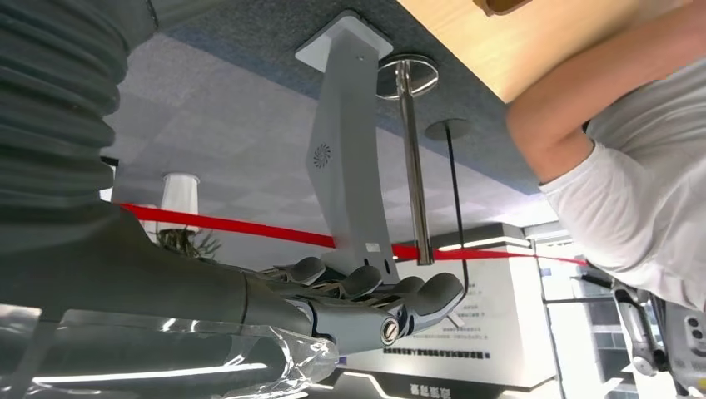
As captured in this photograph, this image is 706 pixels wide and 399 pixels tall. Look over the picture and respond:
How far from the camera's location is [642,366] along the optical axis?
1.825m

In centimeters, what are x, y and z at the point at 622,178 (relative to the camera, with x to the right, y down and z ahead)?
(46.5, -3.3, 63.7)

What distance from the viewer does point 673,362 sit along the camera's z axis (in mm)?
1709

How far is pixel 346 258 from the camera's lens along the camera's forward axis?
55.31 inches

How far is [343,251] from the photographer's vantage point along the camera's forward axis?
4.674 feet

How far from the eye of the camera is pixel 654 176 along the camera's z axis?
0.641m

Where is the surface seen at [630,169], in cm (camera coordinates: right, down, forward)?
(48.5, -4.9, 64.5)

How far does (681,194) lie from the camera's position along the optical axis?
2.048 feet

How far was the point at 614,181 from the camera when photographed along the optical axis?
63.4 centimetres

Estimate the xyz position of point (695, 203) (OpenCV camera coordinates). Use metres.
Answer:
(0.571, 0.010, 0.615)

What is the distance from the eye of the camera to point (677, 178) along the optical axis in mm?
619

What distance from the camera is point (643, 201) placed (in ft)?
2.098
